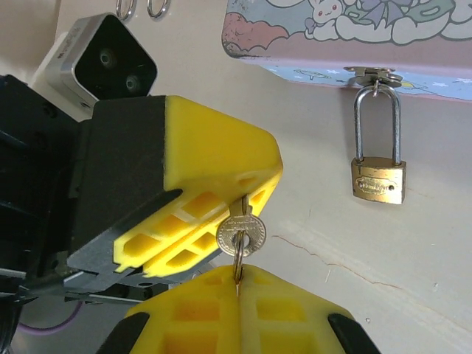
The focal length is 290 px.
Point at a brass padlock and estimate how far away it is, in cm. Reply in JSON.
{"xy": [379, 177], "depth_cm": 17.2}
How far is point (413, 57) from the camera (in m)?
0.11
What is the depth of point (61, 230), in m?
0.10
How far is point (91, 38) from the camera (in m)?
0.13
